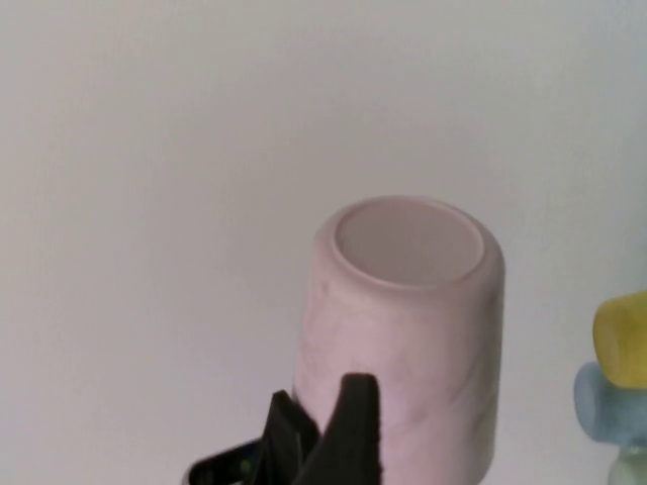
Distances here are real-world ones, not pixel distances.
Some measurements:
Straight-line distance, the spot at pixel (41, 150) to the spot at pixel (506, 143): 30.6 cm.
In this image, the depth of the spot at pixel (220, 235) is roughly 41.5 cm.
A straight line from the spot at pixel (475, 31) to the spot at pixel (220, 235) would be 21.6 cm long.
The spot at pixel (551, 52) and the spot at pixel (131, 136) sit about 28.4 cm from each other.
